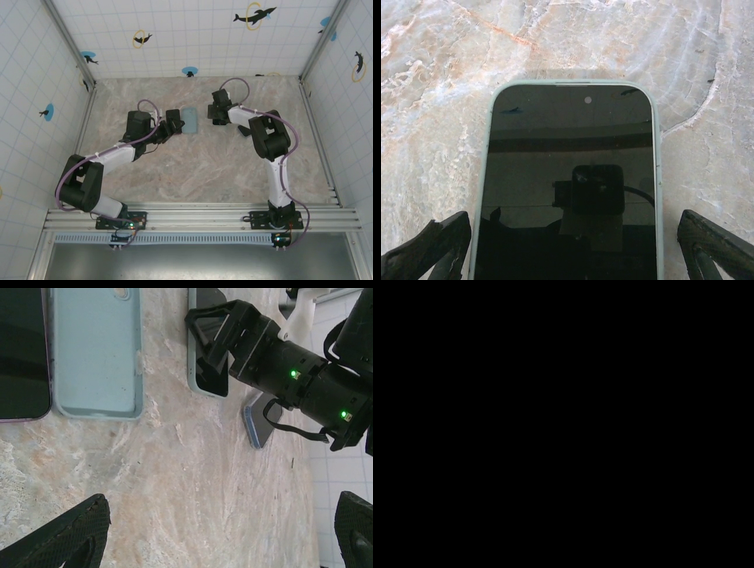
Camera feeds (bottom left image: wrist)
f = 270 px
In this image, is the empty light blue case at column 96, row 338 less than 42 cm from the tips of the fingers? Yes or no?
Answer:
Yes.
In this image, is the grey-blue slab at column 258, row 427 less than 19 cm from the tips of the fingers? Yes or no?
Answer:
No.
In this image, is the bare dark phone at column 21, row 332 less than 9 cm from the tips of the fingers? Yes or no?
Answer:
No.
